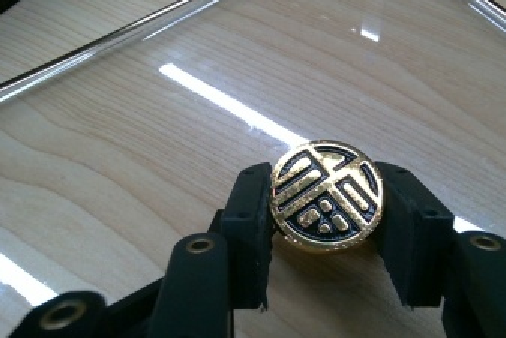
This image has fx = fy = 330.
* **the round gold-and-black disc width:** 2.8 centimeters
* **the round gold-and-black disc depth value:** 8.2 centimeters
